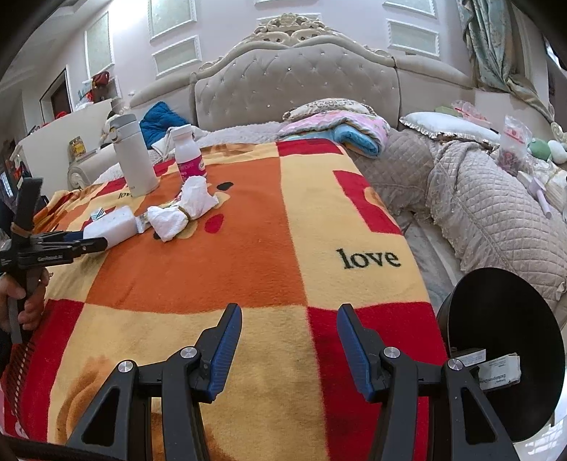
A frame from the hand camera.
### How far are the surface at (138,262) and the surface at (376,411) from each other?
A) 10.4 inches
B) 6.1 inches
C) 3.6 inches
A

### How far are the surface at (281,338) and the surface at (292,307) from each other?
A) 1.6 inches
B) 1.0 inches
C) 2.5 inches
B

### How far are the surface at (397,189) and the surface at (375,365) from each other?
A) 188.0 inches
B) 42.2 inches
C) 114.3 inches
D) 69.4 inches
B

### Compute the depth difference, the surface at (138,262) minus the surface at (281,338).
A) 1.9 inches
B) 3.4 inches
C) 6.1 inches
B

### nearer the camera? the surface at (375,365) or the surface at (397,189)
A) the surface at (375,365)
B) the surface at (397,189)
A

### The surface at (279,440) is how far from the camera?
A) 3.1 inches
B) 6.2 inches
A

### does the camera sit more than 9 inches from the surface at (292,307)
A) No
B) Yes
A

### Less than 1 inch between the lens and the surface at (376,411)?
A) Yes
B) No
B

